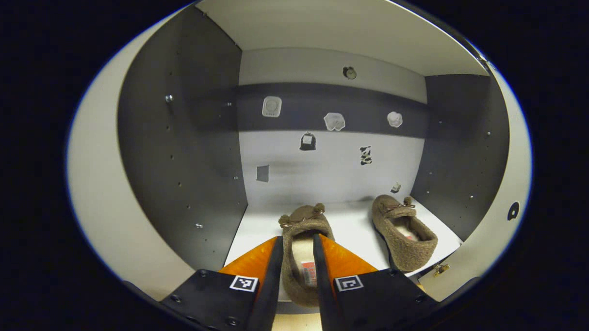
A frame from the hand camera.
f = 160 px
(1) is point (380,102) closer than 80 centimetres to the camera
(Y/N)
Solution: Y
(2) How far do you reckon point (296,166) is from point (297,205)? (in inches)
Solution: roughly 5.2 inches
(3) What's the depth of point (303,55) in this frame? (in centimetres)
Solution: roughly 29.8 centimetres
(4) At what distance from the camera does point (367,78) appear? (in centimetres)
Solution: roughly 32.1 centimetres
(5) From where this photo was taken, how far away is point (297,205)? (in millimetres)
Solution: roughly 443 millimetres
